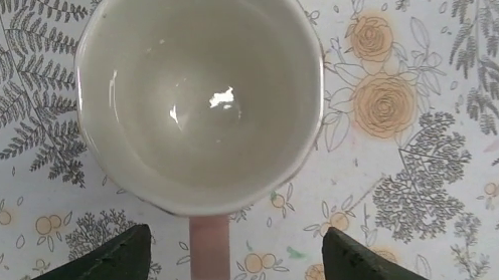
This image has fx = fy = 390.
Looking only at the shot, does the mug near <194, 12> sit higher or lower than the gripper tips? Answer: higher
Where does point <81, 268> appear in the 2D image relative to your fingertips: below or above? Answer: below
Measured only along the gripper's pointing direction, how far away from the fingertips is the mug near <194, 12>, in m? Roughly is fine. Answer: approx. 0.05 metres
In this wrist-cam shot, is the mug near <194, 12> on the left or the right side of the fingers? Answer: left
